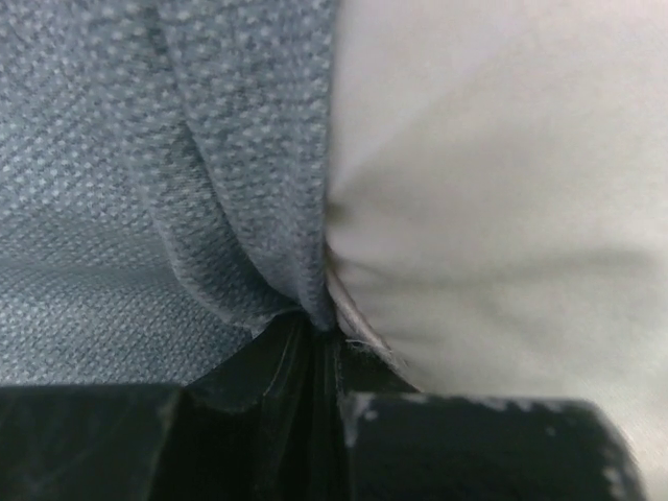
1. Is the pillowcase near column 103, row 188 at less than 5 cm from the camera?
no
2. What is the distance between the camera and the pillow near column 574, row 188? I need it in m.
0.097 m
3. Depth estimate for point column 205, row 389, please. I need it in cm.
7.4 cm
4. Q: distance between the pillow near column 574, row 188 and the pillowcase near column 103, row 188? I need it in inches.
4.0 in
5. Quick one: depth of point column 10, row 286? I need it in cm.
12.1 cm
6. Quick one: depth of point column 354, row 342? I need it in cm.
10.4 cm
